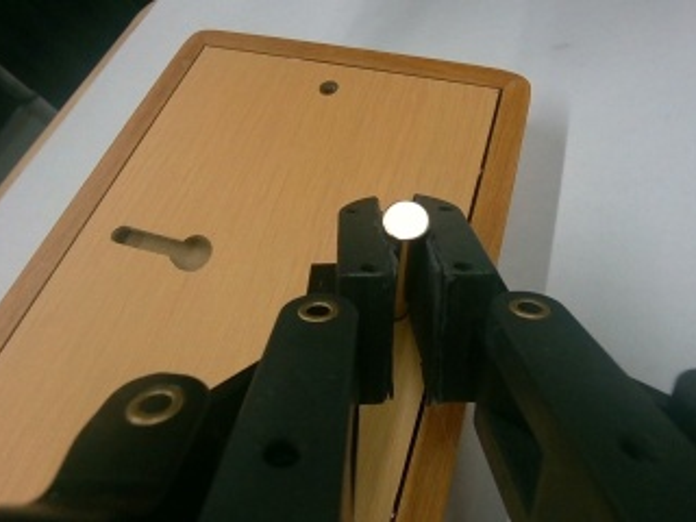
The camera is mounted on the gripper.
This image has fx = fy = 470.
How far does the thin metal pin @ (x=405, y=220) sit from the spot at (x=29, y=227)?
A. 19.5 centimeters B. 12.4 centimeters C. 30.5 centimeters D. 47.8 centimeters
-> C
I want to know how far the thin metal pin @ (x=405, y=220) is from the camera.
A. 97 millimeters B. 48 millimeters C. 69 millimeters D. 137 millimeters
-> A
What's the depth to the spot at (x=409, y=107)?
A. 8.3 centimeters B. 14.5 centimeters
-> B
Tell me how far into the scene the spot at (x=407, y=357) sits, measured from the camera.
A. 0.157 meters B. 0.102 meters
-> B
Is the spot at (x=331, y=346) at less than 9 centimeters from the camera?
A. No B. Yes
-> B
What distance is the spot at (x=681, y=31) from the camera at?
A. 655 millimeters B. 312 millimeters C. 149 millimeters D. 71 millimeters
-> C
